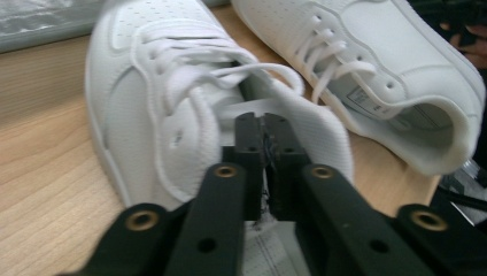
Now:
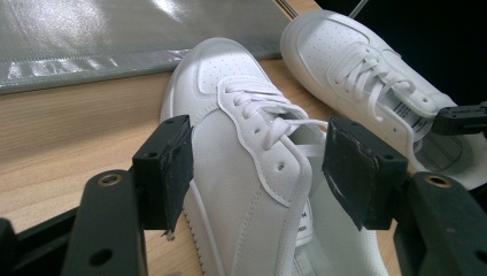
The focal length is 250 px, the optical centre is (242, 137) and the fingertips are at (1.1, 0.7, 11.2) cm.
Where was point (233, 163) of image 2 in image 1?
[144, 138]
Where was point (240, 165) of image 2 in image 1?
[148, 140]
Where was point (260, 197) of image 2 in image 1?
[159, 189]
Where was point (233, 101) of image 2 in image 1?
[149, 53]
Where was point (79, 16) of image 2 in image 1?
out of view
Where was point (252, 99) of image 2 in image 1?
[174, 47]
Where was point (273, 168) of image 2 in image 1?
[170, 143]
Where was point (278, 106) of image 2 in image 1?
[215, 51]
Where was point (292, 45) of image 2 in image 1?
out of view
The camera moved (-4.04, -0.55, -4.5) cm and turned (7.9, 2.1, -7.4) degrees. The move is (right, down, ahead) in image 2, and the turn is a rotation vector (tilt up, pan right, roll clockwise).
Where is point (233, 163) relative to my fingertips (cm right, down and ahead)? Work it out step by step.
Match in image 1: (144, 138)
Lens distortion: small
Without the rotation = (144, 138) rotated by (-7.9, -2.1, 7.4) degrees = (131, 159)
Disparity in x = 131 − 233 = -102 px
Pixels from centre = 131 − 242 = -111 px
Depth = (focal length × move right − pixels from centre × move ahead) / disparity = (250 × (-4.04) − (-111) × (-4.5)) / (-102) = (-1010 − 499.5) / (-102) = -1509.5 / (-102) = 14.8 cm
Right of the camera = (x − centre x) × depth / focal length = (233 − 242) × 14.8 / 250 = -0.5 cm
Down from the camera = (y − centre y) × depth / focal length = (163 − 137) × 14.8 / 250 = 1.5 cm
Offset = (right, down, depth) − fingertips = (-0.5, 1.5, 14.8) − (1.1, 0.7, 11.2) = (-1.6, 0.8, 3.6) cm
Between the fingers? no
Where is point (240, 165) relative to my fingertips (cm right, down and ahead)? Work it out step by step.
Match in image 1: (148, 140)
Lens distortion: small
Without the rotation = (148, 140) rotated by (-7.9, -2.1, 7.4) degrees = (135, 162)
Disparity in x = 135 − 240 = -105 px
Pixels from centre = 135 − 242 = -107 px
Depth = (focal length × move right − pixels from centre × move ahead) / disparity = (250 × (-4.04) − (-107) × (-4.5)) / (-105) = (-1010 − 481.5) / (-105) = -1491.5 / (-105) = 14.2 cm
Right of the camera = (x − centre x) × depth / focal length = (240 − 242) × 14.2 / 250 = -0.1 cm
Down from the camera = (y − centre y) × depth / focal length = (165 − 137) × 14.2 / 250 = 1.6 cm
Offset = (right, down, depth) − fingertips = (-0.1, 1.6, 14.2) − (1.1, 0.7, 11.2) = (-1.2, 0.9, 3.0) cm
Between the fingers? no
